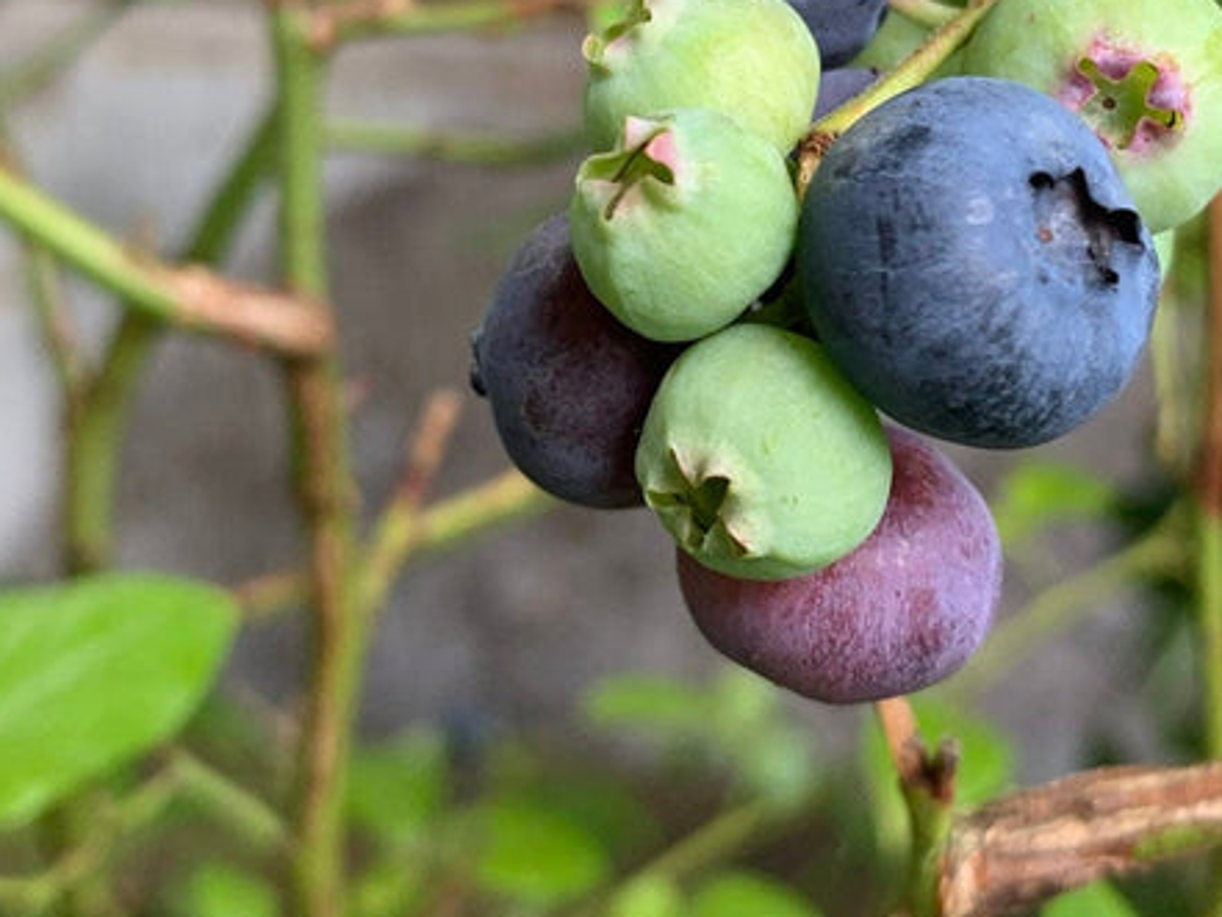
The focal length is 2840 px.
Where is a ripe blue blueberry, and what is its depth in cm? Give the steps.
Pixel: (976, 264)
Endpoints: (871, 109), (1082, 419)
Size in pixels = √((1082 - 871)² + (419 - 109)²) = 375 px
Real size ≈ 1.4 cm
Depth = focal length · real size / size in pixels = 2840 · 1.4 / 375 = 10.6 cm
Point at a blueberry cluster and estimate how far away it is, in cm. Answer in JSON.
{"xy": [865, 245], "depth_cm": 10.7}
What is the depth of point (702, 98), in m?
0.114
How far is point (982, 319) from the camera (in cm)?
10.8
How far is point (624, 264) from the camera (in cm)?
10.9
